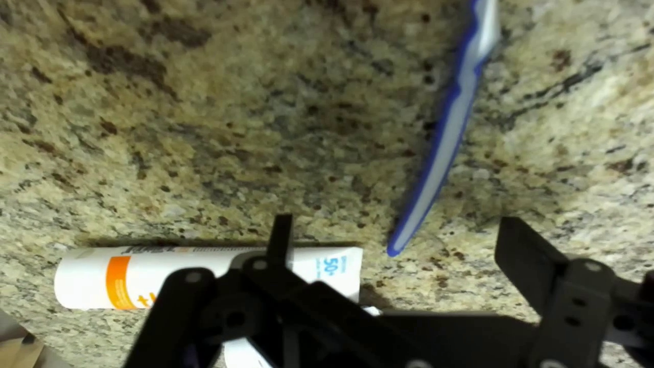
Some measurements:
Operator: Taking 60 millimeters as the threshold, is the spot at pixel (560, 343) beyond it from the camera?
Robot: yep
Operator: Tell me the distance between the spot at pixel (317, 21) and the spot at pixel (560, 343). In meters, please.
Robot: 0.105 meters
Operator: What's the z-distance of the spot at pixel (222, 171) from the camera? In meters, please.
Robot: Approximately 0.168 meters.
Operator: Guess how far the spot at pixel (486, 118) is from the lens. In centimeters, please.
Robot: It's about 13.5 centimeters away.
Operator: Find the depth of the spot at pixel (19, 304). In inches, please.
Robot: Its depth is about 11.7 inches.
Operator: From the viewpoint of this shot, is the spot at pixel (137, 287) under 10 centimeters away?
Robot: nope
